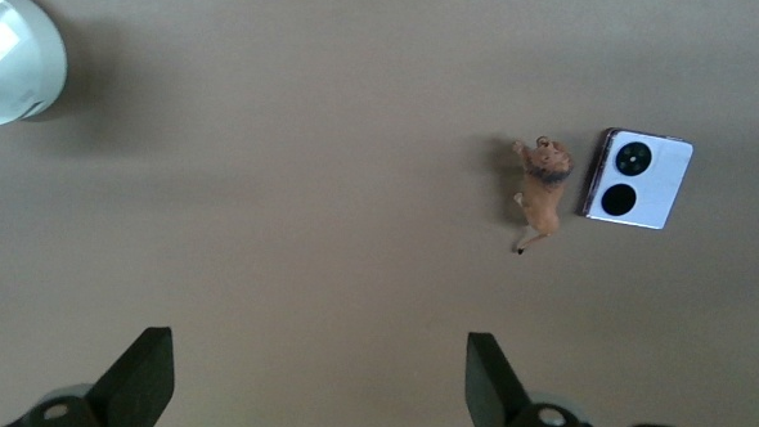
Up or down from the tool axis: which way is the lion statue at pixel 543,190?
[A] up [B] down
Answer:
[A]
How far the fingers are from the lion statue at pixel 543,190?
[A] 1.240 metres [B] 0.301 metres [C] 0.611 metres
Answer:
[B]
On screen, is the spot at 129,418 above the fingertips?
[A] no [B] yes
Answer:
[A]
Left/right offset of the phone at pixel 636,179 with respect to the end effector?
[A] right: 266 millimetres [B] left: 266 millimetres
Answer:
[A]
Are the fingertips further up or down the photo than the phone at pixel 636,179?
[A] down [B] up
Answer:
[A]
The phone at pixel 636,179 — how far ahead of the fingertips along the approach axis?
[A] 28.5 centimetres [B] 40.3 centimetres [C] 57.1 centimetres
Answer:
[A]
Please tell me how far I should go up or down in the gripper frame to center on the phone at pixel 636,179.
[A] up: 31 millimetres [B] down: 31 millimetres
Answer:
[A]
